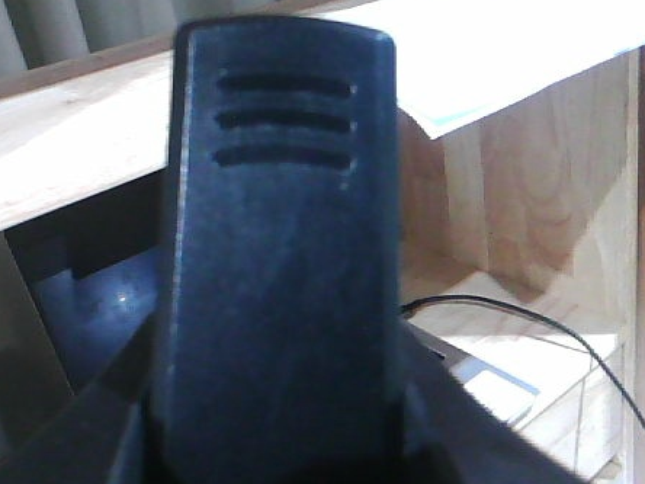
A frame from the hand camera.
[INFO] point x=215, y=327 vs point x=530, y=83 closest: point x=215, y=327
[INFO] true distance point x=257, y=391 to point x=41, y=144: 32.0 centimeters
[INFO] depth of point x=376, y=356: 9.4 centimeters
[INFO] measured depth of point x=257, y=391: 9.2 centimeters
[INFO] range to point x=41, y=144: 37.0 centimeters
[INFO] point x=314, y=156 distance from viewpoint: 9.3 centimeters
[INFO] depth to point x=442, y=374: 10.5 centimeters
